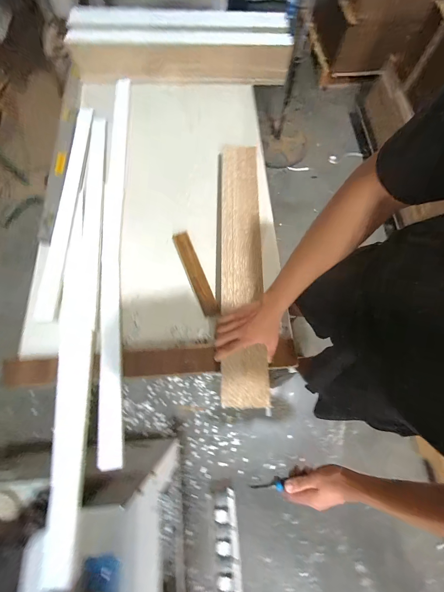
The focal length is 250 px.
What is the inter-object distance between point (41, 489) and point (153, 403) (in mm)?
606

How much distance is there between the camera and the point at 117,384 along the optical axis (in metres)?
0.62

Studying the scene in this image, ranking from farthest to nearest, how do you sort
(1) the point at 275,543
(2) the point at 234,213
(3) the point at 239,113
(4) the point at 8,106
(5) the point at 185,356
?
(4) the point at 8,106 > (1) the point at 275,543 > (3) the point at 239,113 > (2) the point at 234,213 > (5) the point at 185,356

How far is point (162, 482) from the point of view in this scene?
107.5 centimetres

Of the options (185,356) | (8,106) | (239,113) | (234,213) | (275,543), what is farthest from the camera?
(8,106)

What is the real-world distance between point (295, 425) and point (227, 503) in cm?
95.2

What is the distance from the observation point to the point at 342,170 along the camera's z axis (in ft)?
6.13

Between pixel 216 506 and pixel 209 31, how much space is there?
53.60 inches

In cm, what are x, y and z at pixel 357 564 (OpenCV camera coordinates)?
(61.8, 122.2, 113.9)

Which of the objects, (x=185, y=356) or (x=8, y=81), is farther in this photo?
(x=8, y=81)

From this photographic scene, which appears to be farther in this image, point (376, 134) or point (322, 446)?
point (376, 134)

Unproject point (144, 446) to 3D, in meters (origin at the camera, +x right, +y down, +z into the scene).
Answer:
(-0.340, 0.662, 1.103)

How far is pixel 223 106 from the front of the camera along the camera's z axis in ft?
3.35

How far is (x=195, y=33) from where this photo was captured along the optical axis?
853 mm

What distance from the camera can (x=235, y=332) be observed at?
572 millimetres

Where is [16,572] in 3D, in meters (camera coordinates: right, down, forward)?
(-0.482, 0.647, 0.586)

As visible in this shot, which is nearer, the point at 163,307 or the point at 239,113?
the point at 163,307

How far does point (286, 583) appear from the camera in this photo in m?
1.14

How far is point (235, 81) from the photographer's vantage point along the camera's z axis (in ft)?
3.10

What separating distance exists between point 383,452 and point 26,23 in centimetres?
307.7

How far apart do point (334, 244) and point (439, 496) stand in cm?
45.6

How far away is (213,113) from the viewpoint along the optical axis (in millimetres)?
1035

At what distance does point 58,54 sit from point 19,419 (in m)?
2.29
